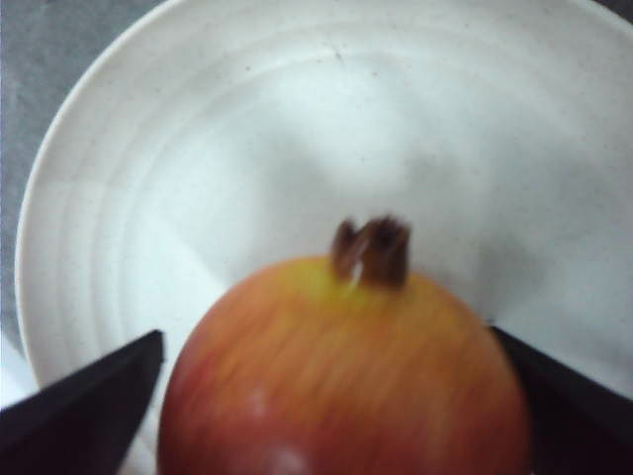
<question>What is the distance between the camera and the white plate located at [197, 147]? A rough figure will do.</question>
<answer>13 centimetres</answer>
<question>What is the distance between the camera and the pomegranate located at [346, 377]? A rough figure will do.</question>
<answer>8 centimetres</answer>
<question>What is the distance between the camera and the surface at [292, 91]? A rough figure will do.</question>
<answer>12 centimetres</answer>
